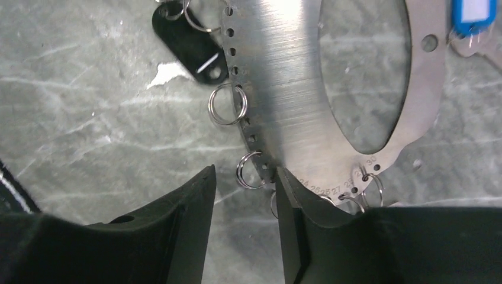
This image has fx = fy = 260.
TCP to the dark-tagged key located at column 190, row 44 along tool axis (centimeters): 4.4
the dark-tagged key located at column 190, row 44 offset left or right (centimeters): 2.9 to the left
